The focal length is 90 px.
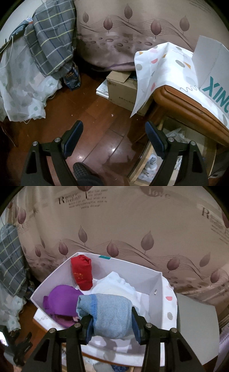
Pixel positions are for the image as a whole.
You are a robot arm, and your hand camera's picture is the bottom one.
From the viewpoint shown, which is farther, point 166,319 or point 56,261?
point 56,261

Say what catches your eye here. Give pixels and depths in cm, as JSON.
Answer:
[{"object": "rolled blue underwear", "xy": [106, 314], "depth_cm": 9.5}, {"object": "white box", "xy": [156, 292], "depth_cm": 23.5}]

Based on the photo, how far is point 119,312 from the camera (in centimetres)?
10.1

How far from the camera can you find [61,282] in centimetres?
24.2

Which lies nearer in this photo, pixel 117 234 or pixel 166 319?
pixel 166 319

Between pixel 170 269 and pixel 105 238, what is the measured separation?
33.4cm

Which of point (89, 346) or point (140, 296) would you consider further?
point (140, 296)

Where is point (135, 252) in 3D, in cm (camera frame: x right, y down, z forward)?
(10.1, -14.1, 36.2)

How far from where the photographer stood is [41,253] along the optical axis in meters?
0.457

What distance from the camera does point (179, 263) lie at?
30.8cm

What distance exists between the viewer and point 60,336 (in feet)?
0.200

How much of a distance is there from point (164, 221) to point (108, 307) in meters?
0.330

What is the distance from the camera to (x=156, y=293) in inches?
9.16

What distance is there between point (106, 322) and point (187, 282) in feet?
1.642

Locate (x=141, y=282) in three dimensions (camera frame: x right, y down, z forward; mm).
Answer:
(95, -5, 281)

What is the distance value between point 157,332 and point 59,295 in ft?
0.718

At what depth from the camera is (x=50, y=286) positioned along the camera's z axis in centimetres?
20.5

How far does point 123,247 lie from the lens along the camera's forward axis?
1.182 feet
